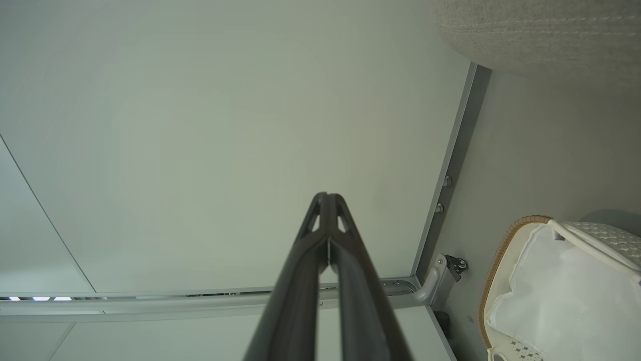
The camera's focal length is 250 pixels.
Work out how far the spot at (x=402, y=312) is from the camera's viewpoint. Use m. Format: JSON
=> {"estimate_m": 0.782}
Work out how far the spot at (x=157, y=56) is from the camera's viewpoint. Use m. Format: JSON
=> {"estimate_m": 0.527}
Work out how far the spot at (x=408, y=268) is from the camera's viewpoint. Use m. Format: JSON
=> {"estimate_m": 0.912}
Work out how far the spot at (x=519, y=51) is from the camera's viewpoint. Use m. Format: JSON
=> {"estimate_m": 0.203}
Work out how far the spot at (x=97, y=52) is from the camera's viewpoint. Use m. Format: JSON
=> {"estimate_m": 0.508}
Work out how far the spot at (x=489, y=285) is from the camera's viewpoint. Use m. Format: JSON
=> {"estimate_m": 0.447}
